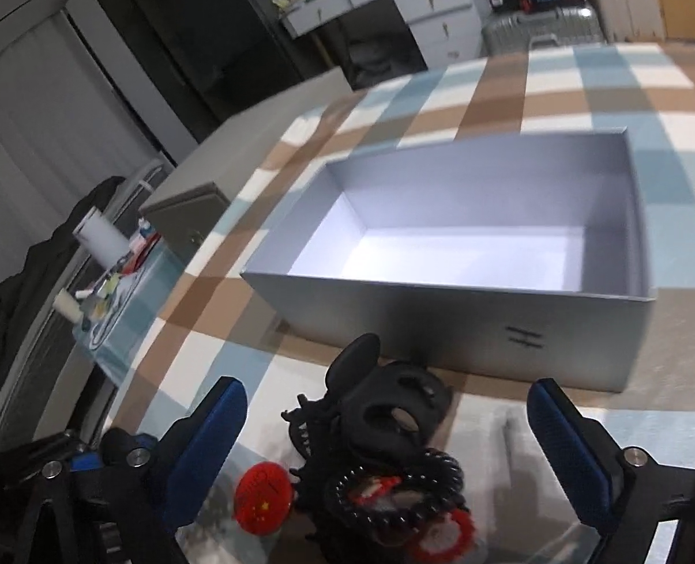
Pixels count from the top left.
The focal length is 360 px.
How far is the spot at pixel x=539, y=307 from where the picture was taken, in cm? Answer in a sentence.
In this image, the depth of the spot at pixel x=539, y=307 is roughly 9.1cm.
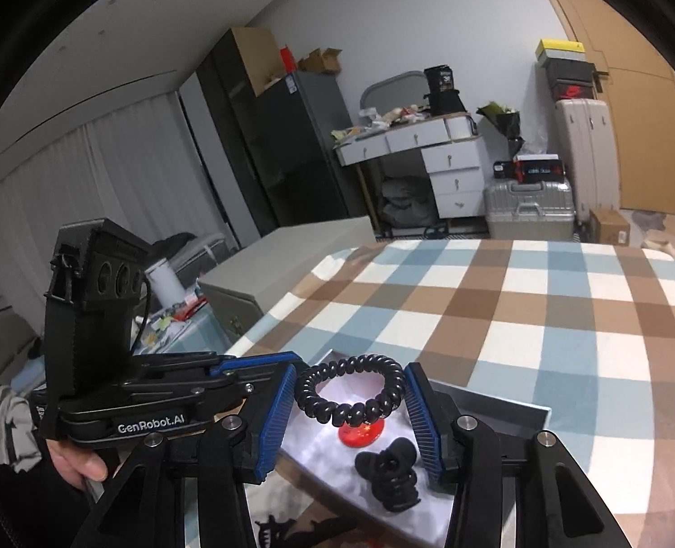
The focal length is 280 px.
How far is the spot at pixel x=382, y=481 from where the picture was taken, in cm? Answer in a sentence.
In this image, the depth of the spot at pixel x=382, y=481 is roughly 12.9cm.
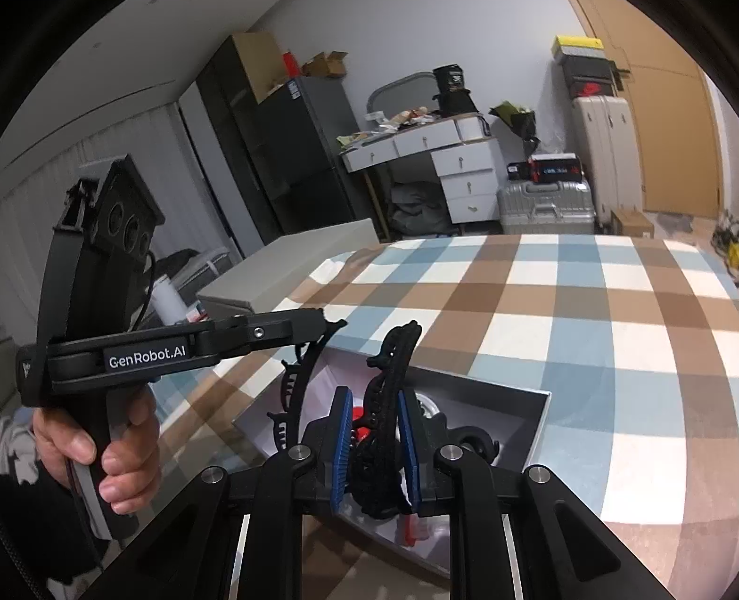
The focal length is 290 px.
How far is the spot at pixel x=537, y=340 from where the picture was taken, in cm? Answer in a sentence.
In this image, the depth of the spot at pixel x=537, y=340 is roughly 22.9cm.
